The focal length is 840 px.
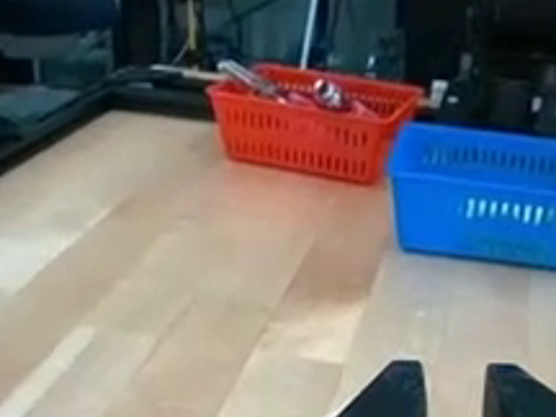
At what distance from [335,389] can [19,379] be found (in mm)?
148

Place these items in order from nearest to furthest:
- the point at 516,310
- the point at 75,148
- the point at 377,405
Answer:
the point at 377,405, the point at 516,310, the point at 75,148

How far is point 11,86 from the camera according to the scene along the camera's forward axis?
3565mm

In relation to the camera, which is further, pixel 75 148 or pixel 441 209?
pixel 75 148

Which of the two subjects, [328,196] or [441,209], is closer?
[441,209]

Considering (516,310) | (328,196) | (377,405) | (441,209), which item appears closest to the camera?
(377,405)

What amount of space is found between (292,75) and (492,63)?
17.7 cm

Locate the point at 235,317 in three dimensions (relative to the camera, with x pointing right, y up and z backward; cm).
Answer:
(-2.2, -6.1, -46.1)

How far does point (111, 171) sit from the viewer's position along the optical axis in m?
0.662

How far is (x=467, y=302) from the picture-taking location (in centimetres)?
48.6

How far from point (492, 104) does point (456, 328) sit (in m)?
0.330

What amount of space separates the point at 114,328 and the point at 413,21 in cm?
81.5

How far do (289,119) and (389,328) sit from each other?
0.251 meters

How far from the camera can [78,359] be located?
1.370 feet

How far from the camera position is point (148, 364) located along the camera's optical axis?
415 mm

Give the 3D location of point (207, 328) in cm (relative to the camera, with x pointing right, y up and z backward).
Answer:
(-3.6, -6.4, -44.8)

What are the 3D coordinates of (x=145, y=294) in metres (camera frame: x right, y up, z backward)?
(-0.074, -0.050, -0.482)

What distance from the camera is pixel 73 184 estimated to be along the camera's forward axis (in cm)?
63.4

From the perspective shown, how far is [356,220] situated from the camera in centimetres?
59.7

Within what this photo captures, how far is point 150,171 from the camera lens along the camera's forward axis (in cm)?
66.7

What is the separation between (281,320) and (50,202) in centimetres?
22.2

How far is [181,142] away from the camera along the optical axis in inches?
28.77

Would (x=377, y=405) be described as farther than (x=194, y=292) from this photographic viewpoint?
No
